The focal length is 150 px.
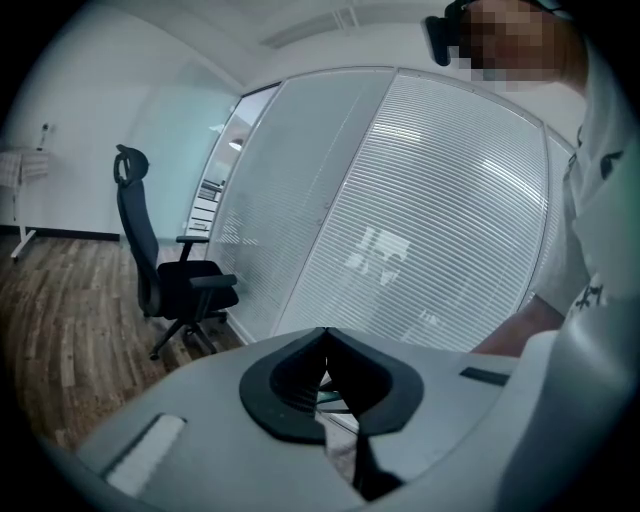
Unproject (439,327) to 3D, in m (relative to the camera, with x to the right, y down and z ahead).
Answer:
(0.542, 0.338, 0.545)

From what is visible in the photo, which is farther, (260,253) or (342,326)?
(260,253)

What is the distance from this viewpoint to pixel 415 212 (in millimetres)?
622

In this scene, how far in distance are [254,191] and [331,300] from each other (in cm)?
99.5

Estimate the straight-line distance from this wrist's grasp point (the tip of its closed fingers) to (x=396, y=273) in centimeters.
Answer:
64.1

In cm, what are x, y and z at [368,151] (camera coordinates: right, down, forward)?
(26.5, -56.2, 72.3)

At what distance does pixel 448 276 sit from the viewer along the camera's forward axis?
548mm

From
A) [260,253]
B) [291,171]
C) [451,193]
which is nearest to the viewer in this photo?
[451,193]

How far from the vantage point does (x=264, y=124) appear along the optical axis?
3.708 feet

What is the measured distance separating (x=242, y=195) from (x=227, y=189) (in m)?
0.298

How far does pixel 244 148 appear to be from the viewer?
1.222 meters

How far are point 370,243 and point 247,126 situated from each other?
2.727 m

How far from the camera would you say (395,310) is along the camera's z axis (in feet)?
2.101

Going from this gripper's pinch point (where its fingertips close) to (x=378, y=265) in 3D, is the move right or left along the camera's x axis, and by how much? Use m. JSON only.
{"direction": "right", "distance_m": 0.267}

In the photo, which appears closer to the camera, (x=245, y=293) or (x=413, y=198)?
(x=413, y=198)

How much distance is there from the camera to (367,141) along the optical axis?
72.5 cm

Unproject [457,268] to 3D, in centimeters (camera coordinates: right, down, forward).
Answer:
(60.3, 6.6, 53.1)

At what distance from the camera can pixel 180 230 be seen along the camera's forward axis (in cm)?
183.3

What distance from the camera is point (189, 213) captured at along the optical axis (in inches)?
73.40

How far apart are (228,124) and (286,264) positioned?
7.873 feet

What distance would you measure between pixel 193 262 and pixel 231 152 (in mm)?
1979

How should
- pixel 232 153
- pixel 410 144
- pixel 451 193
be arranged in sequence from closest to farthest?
pixel 451 193
pixel 410 144
pixel 232 153

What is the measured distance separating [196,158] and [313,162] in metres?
1.973

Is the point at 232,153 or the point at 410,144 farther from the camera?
the point at 232,153

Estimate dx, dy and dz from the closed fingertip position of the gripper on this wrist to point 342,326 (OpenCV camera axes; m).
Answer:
(0.109, 0.331, 0.637)

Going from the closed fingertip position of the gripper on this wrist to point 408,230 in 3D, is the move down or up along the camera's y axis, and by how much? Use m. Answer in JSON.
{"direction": "up", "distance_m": 0.159}

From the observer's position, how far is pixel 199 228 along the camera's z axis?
88.48 inches
